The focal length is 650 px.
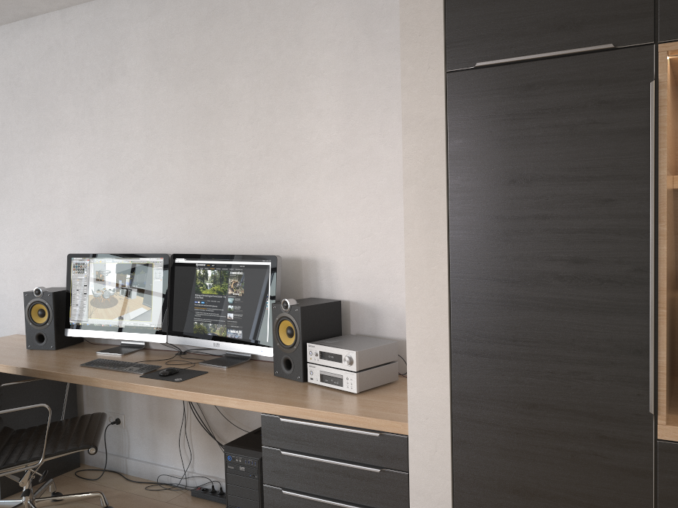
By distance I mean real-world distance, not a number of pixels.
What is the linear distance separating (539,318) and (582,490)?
523 millimetres

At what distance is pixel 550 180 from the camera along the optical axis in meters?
1.90

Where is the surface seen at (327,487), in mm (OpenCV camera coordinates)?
(-41, 852, 2365)

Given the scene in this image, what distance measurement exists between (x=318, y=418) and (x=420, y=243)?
0.76m

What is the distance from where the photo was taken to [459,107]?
79.7 inches

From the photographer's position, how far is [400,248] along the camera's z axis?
281 cm

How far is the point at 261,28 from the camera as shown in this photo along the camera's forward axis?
3.10m

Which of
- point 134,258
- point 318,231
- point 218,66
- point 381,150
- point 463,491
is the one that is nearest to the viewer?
point 463,491

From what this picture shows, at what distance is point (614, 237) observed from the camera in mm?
1823

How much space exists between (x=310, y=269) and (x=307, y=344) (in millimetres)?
442

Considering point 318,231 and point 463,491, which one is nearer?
point 463,491

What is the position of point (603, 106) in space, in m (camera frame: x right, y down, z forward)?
(0.74, -0.42, 1.82)

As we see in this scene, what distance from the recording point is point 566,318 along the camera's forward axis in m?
1.90

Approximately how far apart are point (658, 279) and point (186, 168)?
2385 mm

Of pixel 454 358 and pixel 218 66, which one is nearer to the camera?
pixel 454 358

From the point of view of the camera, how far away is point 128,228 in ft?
11.9

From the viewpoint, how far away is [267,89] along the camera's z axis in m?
3.10

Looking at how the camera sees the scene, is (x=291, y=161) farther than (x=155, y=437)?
No

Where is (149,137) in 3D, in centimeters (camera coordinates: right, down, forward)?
(-102, -63, 351)

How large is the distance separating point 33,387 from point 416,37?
2.86 meters

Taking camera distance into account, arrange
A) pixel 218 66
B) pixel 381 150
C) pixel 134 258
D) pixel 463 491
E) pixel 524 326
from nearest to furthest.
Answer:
pixel 524 326, pixel 463 491, pixel 381 150, pixel 218 66, pixel 134 258

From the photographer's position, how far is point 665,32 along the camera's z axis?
173cm

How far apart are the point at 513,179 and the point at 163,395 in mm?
1712
